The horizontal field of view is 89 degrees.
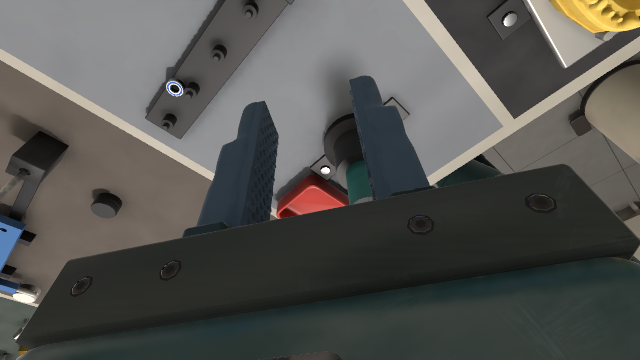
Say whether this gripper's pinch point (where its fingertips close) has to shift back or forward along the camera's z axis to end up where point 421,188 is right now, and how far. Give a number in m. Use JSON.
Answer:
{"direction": "back", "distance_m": 0.068}

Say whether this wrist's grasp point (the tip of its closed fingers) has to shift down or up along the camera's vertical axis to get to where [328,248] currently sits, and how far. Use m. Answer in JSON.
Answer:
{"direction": "down", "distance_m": 0.045}

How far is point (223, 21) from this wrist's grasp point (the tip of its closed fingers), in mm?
121

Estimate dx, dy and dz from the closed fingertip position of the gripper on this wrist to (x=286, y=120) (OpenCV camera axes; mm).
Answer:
(-25, -19, 133)

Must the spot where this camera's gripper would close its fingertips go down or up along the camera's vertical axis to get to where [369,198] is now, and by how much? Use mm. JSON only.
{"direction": "down", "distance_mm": 45}

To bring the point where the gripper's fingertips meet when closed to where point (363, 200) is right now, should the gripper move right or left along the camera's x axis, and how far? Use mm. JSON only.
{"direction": "right", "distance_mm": 34}

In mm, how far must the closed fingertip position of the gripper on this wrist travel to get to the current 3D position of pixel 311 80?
119

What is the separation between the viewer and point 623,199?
5.079ft

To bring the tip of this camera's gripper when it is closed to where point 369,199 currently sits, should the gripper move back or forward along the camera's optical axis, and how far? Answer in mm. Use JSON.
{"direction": "forward", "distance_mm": 75}

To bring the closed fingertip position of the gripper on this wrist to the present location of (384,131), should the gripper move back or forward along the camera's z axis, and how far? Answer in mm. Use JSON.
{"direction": "back", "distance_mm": 44}

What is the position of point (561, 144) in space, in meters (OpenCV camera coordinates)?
(0.979, -0.144, 1.325)

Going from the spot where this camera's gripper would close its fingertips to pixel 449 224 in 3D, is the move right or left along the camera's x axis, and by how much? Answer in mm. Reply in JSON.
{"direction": "right", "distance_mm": 27}

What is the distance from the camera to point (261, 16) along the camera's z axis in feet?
0.72

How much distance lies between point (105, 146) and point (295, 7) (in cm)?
21.1

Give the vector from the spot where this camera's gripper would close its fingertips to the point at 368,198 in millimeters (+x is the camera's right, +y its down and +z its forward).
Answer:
(37, 45, 75)

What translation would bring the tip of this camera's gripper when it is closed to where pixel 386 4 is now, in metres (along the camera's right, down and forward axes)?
(0.049, -0.088, 0.075)

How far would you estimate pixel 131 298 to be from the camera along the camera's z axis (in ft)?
0.21

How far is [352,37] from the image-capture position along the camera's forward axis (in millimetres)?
238
